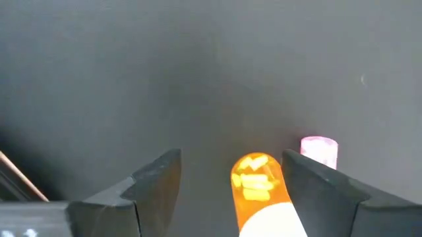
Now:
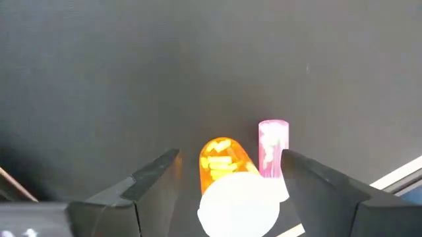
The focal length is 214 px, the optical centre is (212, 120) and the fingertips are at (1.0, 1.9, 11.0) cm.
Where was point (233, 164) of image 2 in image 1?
[269, 183]
